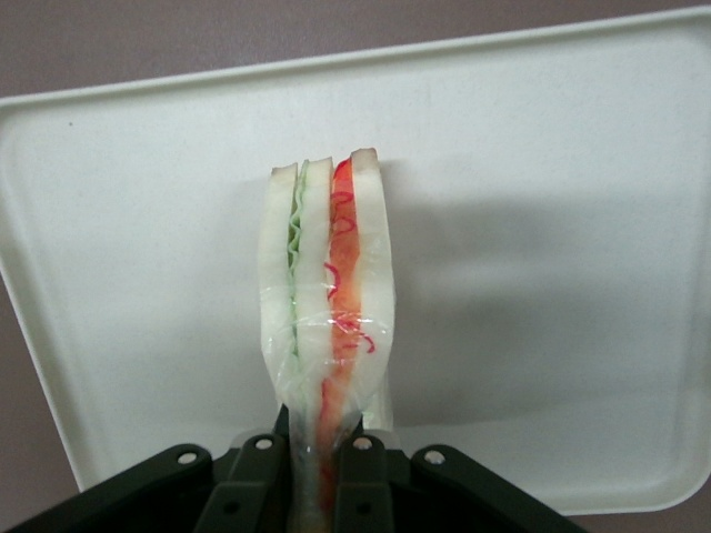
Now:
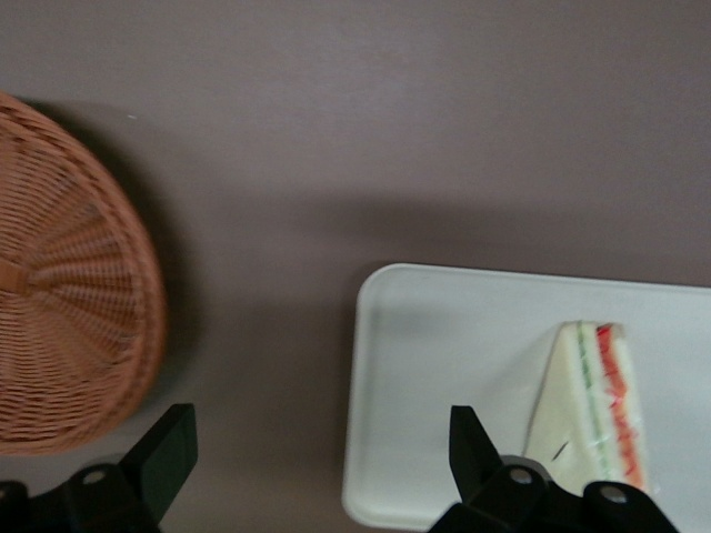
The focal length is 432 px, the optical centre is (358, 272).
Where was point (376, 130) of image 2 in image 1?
out of view
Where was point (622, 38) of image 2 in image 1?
out of view
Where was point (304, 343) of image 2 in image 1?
out of view
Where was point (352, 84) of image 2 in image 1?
out of view
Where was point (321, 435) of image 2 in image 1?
[25, 416]
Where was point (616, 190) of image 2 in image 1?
out of view
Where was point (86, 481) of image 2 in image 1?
on the gripper
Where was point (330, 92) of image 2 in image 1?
out of view
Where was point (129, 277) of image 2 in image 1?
out of view
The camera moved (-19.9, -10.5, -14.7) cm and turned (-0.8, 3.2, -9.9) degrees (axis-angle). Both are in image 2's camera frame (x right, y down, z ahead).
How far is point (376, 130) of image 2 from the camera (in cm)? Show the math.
In image 1: out of view, so can't triangulate
Depth ≈ 32.2 cm
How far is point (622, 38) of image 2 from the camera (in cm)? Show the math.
In image 1: out of view, so can't triangulate
Depth ≈ 29.7 cm
